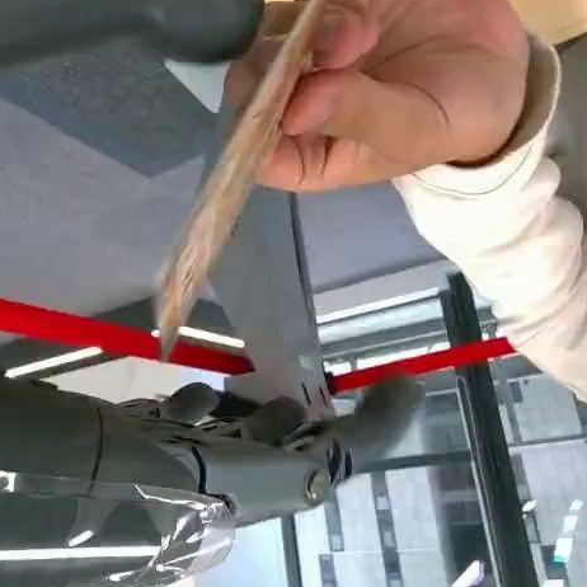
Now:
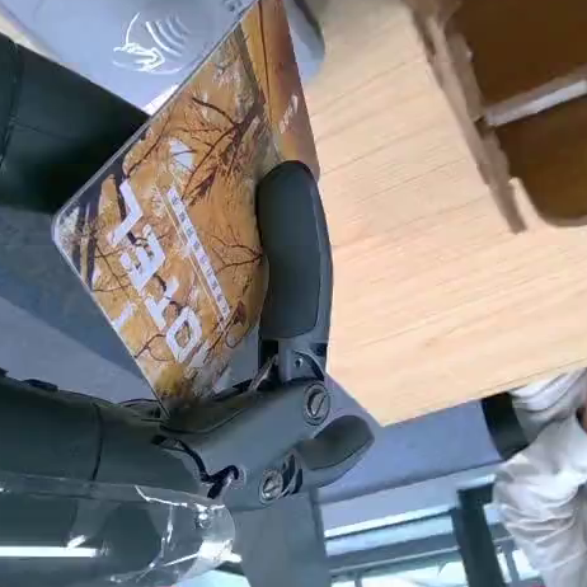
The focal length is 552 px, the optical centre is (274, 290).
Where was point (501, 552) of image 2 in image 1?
[485, 333]
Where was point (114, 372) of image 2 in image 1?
[96, 162]
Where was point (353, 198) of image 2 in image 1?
out of view
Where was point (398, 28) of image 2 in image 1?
out of view
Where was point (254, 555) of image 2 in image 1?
[241, 314]
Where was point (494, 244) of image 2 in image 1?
out of view
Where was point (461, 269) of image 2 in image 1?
out of view
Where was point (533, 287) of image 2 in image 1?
out of view
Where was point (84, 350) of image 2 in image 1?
[60, 136]
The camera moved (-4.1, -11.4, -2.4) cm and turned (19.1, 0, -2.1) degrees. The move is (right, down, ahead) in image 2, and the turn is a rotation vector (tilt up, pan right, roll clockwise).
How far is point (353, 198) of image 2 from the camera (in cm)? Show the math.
Match in image 1: out of view, so can't triangulate
Depth by eye ≈ 32.1 cm
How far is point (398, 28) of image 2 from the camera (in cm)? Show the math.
Match in image 1: out of view, so can't triangulate
Depth by eye ≈ 24.1 cm
